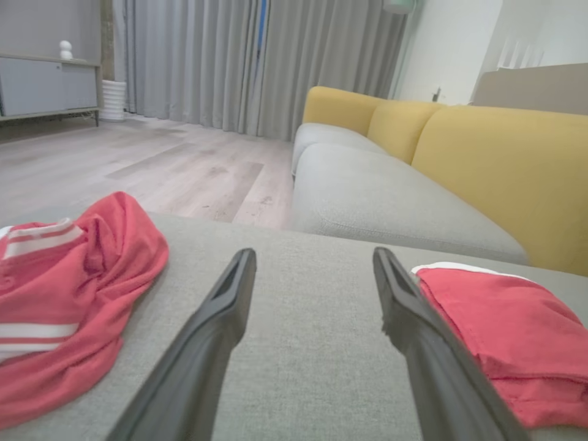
I want to know how far the grey cushion located at <313, 368> is from the camera. Roughly is fine. Reply in plain English.
It's roughly 23 centimetres from the lens.
I want to know how far the spot at pixel <410, 220> is from the camera. Roughly is fine. Reply in plain English.
It's roughly 68 centimetres from the lens.
I want to know how far the spot at pixel <233, 304> is from the camera. Roughly is fine. Reply in plain English.
It's roughly 8 centimetres from the lens.
I want to know how far the spot at pixel <505, 146> is from the camera. Roughly is fine. Reply in plain English.
It's roughly 91 centimetres from the lens.
I want to know how far the folded red garment located at <533, 350> is from the camera. Roughly is fine. Reply in plain English.
It's roughly 23 centimetres from the lens.
I want to know how far the crumpled red-and-white garment located at <30, 306> is from the camera. Roughly is fine. Reply in plain English.
It's roughly 18 centimetres from the lens.
